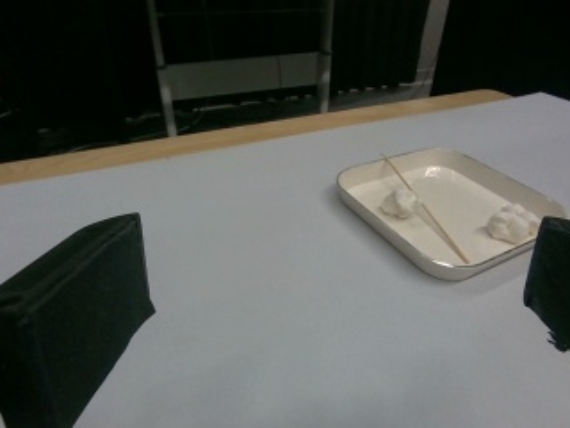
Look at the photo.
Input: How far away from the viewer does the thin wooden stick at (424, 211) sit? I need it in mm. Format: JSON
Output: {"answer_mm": 332}
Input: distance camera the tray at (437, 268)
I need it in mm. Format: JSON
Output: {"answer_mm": 255}
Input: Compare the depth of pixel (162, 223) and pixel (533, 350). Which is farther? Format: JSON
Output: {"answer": "pixel (162, 223)"}
